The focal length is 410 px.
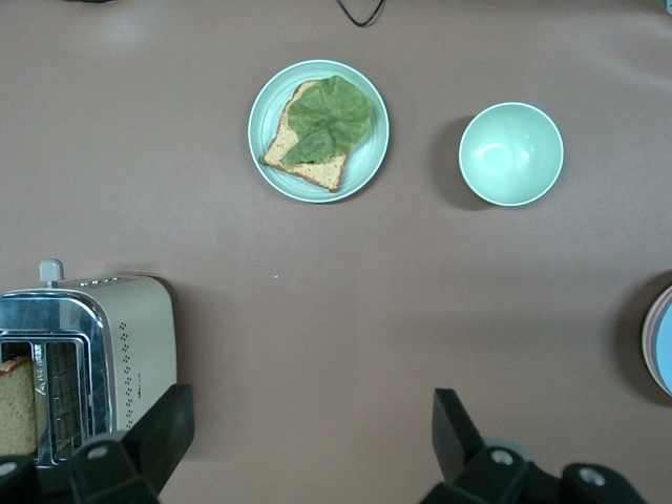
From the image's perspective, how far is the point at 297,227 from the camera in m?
0.60

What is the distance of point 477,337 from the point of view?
596 mm

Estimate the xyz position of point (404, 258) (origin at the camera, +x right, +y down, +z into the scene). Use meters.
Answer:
(0.096, 0.003, 0.597)

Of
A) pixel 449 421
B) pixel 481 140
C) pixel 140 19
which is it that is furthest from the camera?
pixel 140 19

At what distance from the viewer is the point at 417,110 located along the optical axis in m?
0.58

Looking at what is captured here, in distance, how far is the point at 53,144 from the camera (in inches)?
24.28

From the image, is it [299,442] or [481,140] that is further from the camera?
[299,442]

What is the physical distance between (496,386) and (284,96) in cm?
52.6

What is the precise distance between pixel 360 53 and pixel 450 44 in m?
0.13

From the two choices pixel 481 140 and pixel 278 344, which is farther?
pixel 278 344

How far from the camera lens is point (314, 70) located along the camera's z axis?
1.899ft

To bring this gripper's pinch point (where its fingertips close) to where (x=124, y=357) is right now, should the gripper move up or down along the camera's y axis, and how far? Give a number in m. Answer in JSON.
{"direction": "down", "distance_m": 0.057}

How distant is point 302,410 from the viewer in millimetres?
617

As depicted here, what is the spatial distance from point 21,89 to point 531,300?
828mm

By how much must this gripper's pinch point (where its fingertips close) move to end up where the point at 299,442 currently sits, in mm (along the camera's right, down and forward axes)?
(-50, 222, 455)

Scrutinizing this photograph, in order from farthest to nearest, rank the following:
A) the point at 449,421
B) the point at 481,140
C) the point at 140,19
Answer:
the point at 140,19 → the point at 481,140 → the point at 449,421

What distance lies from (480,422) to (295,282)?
0.34 metres

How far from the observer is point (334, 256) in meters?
0.60

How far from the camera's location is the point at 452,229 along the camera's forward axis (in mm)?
591

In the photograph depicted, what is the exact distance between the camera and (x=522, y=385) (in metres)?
0.60

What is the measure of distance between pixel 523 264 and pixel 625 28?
0.35 metres

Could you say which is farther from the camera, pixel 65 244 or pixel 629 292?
pixel 65 244

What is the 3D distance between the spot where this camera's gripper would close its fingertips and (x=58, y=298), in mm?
413

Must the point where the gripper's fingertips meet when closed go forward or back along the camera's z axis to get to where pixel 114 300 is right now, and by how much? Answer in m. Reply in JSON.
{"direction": "forward", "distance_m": 0.319}

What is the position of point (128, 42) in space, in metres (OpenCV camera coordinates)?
(-0.315, -0.320, 0.603)

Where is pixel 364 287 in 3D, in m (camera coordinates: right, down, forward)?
(0.038, 0.045, 0.602)

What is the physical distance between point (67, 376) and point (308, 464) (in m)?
0.36
